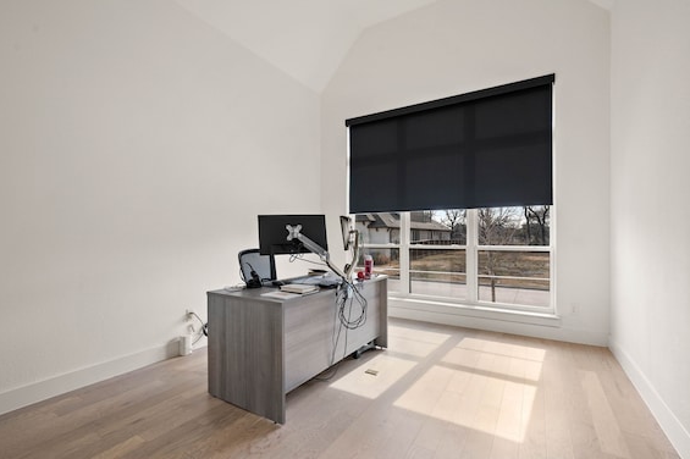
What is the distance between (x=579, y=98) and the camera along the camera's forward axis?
342cm

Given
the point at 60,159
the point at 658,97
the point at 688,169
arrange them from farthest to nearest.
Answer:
the point at 60,159 → the point at 658,97 → the point at 688,169

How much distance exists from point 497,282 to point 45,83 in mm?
4753

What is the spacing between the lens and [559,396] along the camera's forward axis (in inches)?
90.8

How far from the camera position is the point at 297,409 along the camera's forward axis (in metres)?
2.17

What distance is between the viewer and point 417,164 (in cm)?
438

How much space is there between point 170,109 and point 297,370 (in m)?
2.78

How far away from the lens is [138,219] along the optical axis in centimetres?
297

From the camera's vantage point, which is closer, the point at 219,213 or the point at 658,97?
the point at 658,97

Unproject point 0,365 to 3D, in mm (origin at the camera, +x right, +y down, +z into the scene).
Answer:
(-2356, 937, 2198)

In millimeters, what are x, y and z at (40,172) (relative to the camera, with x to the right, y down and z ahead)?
(-2240, -413, 2416)

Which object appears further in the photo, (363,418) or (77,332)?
(77,332)

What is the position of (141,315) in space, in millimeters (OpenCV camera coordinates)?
(-1876, 799, 2960)

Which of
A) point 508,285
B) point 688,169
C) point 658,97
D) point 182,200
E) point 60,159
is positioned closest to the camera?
point 688,169

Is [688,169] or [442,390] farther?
[442,390]

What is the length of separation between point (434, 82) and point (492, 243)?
7.26 ft

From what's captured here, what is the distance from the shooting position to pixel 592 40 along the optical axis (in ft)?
11.1

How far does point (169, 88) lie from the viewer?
3.24m

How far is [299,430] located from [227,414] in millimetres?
552

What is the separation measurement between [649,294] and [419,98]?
3.28 m

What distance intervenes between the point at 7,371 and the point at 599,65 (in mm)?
5731

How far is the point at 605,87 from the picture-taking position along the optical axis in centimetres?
331

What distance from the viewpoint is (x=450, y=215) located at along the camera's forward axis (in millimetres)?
4307
